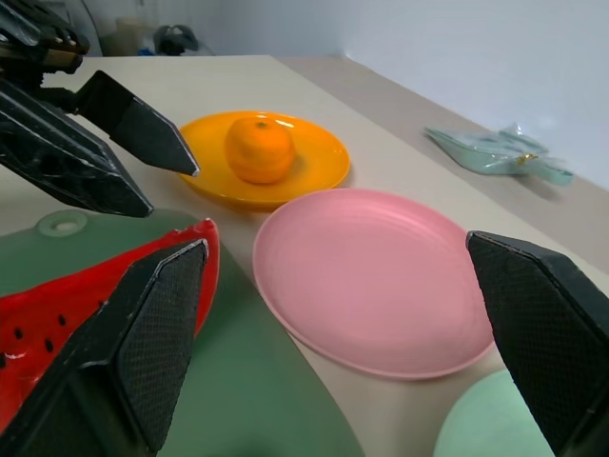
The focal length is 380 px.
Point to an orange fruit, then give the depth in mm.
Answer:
[259, 149], 370 mm

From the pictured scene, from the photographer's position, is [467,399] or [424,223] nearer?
[467,399]

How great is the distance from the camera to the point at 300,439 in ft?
0.648

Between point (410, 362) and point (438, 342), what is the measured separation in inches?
1.13

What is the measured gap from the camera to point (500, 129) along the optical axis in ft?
2.051

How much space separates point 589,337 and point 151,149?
20.4 cm

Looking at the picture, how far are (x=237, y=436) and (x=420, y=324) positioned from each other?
14.6 centimetres

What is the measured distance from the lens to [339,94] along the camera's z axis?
2.193 ft

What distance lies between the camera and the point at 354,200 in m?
0.381

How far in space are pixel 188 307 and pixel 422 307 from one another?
23.5cm

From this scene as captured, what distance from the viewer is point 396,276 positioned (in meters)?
0.311

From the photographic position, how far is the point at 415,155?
50.9cm

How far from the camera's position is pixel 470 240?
0.101 metres

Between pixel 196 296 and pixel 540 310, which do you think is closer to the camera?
pixel 540 310

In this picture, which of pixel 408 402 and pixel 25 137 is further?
pixel 408 402

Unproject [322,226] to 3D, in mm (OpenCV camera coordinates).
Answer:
(20, -1, 346)

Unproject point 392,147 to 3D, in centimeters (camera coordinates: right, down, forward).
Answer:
(12.7, -11.1, 52.1)

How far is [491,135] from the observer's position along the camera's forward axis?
584mm
